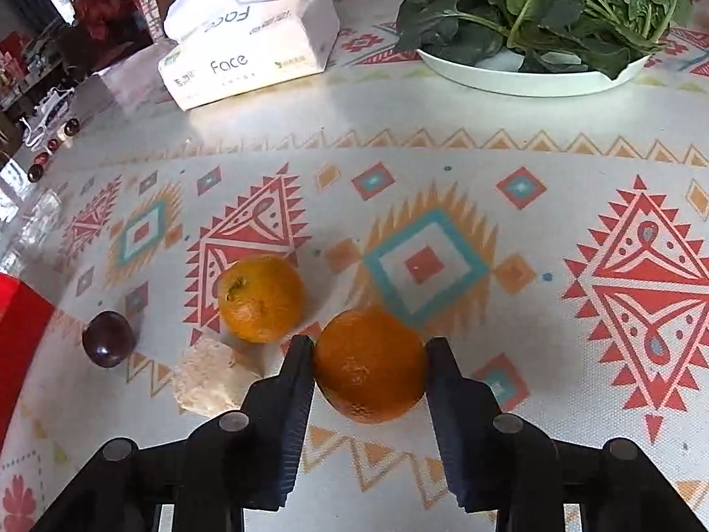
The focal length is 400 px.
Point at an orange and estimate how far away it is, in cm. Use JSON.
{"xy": [372, 383], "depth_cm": 10.0}
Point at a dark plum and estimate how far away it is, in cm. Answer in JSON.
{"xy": [108, 338], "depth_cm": 15.5}
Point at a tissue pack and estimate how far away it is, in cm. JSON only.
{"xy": [250, 52], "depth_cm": 26.0}
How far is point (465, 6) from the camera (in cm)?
19.6
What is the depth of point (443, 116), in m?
0.206
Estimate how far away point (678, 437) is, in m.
0.084
